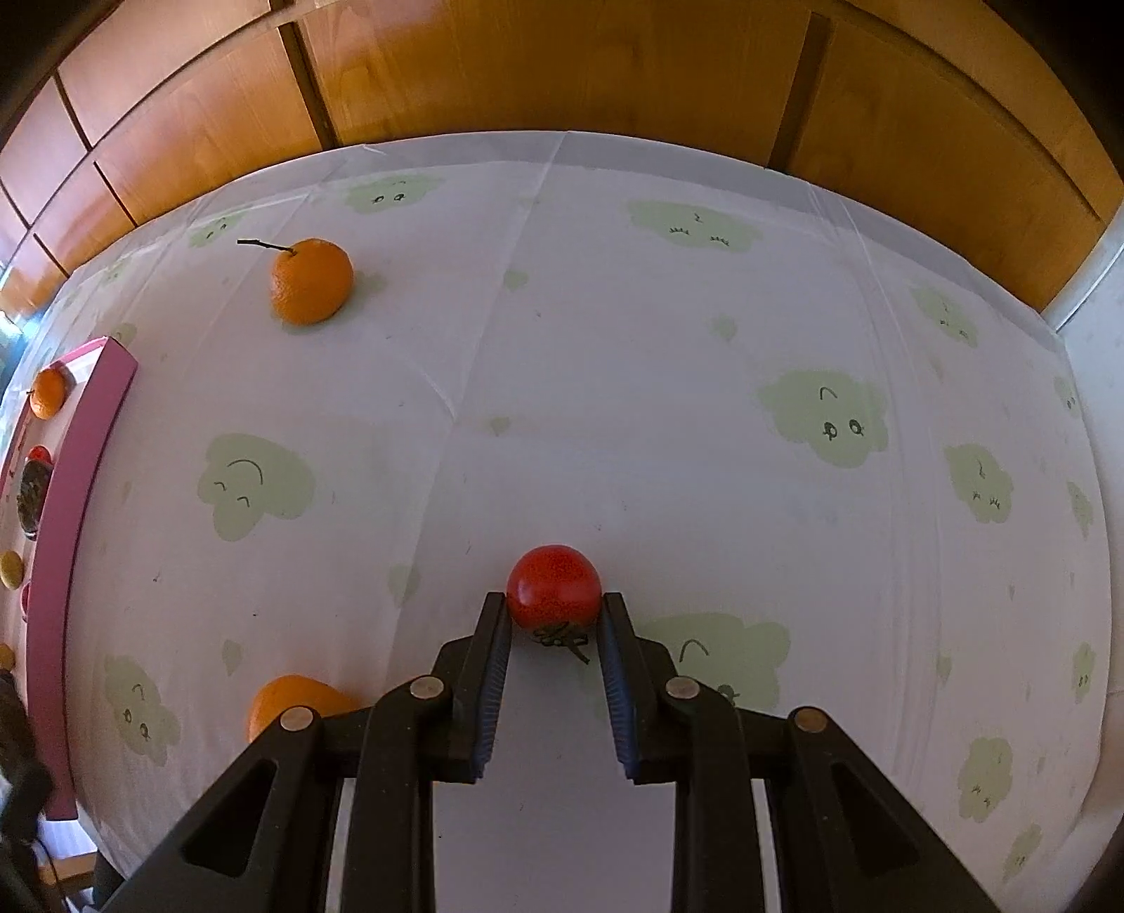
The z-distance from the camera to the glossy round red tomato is 11 centimetres.
